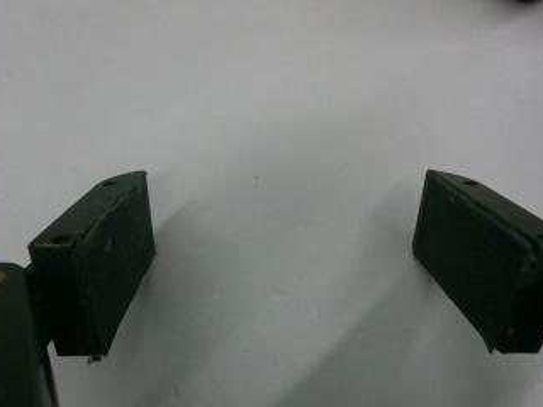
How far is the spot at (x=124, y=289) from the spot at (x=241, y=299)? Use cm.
Straight line: 5.1 cm.
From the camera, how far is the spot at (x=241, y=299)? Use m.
About 0.131 m from the camera.
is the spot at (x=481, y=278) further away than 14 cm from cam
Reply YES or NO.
NO
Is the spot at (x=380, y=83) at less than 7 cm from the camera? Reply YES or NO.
NO
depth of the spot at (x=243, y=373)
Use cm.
Around 12.2 cm.
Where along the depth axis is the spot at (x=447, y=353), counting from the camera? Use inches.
The camera is 5.0 in from the spot at (x=447, y=353).
